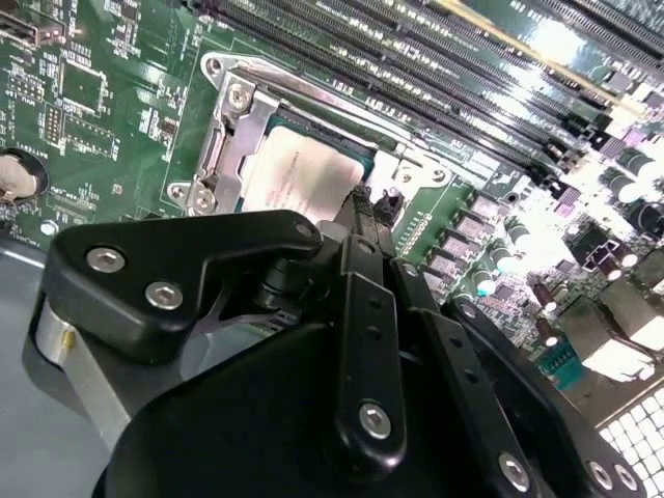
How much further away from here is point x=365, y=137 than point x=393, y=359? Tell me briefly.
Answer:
3.1 inches.
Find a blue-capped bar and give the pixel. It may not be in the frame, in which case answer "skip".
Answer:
skip
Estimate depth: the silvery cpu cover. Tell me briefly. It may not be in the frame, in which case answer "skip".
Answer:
Depth: 6.2 inches.
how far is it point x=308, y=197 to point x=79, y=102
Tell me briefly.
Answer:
Close to 3.8 inches.
